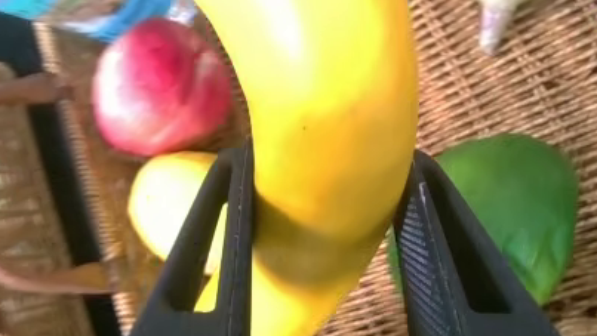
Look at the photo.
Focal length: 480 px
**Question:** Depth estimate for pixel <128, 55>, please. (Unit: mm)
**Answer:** The depth is 228 mm.

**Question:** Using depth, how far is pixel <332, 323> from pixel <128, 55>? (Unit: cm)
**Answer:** It's about 17.2 cm.

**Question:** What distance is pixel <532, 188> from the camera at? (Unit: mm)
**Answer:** Around 169 mm.

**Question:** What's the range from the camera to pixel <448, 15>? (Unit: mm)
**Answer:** Maybe 232 mm.

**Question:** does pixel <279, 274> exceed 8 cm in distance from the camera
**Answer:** Yes.

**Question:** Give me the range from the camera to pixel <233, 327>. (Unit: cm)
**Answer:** That's 7.6 cm.

